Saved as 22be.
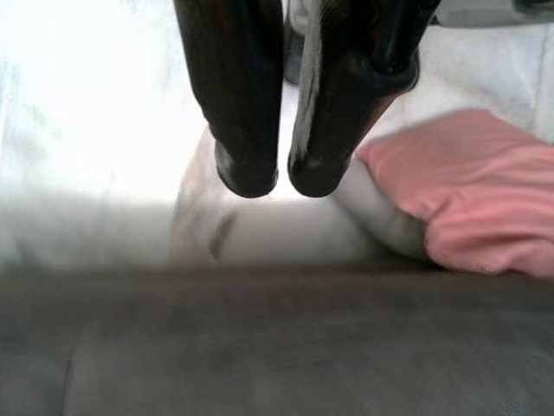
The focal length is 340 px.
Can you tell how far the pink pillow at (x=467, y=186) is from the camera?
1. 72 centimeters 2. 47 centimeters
2.
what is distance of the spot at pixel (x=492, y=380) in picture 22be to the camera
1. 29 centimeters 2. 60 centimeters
1.
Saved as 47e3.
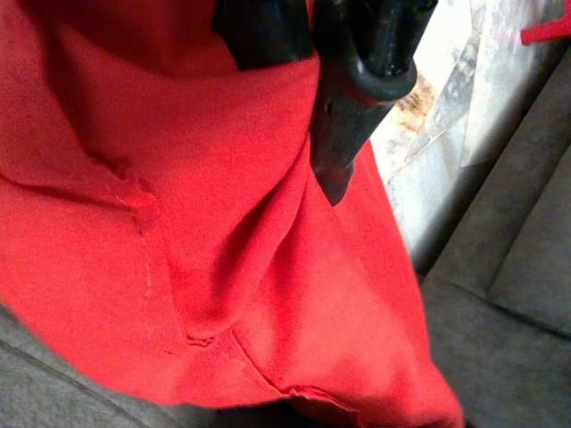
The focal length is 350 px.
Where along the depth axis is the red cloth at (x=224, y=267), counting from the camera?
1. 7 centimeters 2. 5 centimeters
1.
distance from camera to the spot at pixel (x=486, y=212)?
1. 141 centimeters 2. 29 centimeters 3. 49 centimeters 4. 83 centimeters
4.
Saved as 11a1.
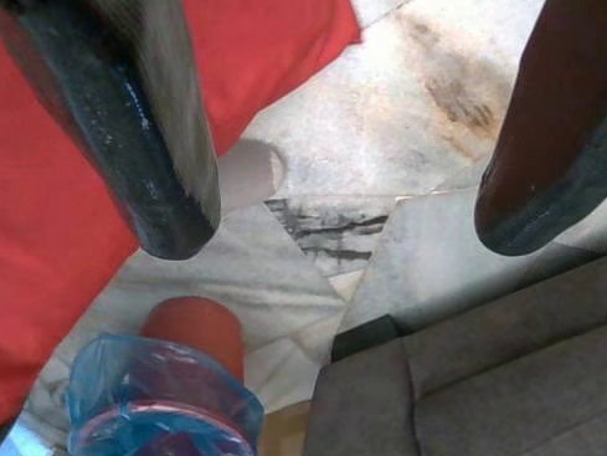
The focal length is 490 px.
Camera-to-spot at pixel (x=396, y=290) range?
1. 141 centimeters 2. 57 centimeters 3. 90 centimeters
3.
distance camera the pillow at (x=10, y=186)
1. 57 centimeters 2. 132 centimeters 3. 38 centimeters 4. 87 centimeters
3.
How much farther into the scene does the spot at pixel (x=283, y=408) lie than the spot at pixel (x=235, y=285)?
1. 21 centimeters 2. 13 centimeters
1.
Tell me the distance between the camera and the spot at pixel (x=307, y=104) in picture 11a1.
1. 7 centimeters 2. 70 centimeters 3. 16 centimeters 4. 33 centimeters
2.
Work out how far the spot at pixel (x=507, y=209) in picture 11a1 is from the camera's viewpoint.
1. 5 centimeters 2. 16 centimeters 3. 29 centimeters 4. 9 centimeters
4.
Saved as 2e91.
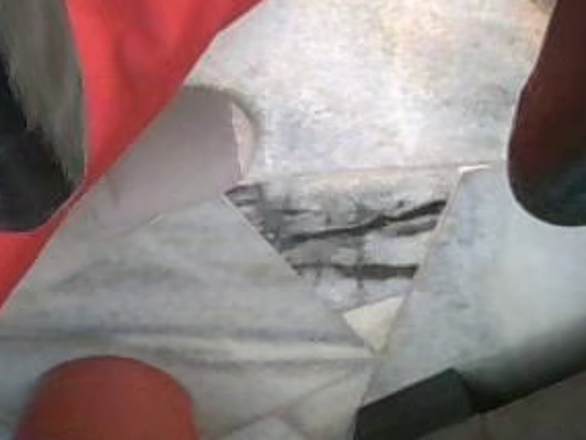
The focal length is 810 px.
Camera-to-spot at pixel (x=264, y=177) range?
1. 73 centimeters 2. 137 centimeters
1.
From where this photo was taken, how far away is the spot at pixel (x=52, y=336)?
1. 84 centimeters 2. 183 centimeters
1.
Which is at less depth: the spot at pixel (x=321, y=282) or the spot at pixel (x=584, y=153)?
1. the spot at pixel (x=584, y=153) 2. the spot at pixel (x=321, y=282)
1.
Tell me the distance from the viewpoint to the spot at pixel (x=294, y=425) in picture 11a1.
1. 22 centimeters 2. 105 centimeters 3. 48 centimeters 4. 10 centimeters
2.
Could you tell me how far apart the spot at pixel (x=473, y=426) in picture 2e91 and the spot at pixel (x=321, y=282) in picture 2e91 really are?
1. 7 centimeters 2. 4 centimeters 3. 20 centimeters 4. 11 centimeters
3.
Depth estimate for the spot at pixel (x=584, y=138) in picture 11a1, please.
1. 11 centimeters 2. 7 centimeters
2.
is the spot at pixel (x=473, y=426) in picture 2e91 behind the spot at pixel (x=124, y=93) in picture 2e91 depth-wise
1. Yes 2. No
1.
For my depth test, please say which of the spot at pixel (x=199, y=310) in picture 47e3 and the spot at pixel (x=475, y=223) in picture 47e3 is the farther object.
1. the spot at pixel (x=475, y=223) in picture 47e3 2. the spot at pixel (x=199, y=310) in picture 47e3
1.
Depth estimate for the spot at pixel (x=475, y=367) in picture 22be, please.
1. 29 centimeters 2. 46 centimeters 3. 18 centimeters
1.
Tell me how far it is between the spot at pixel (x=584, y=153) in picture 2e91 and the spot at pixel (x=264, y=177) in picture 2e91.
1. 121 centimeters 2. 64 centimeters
2.
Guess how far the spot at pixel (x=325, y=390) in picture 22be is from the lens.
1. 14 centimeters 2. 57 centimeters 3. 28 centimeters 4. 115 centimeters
3.
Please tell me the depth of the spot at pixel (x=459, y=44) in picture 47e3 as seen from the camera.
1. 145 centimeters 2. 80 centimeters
2.
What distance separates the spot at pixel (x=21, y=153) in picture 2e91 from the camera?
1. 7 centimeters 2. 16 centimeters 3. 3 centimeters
1.
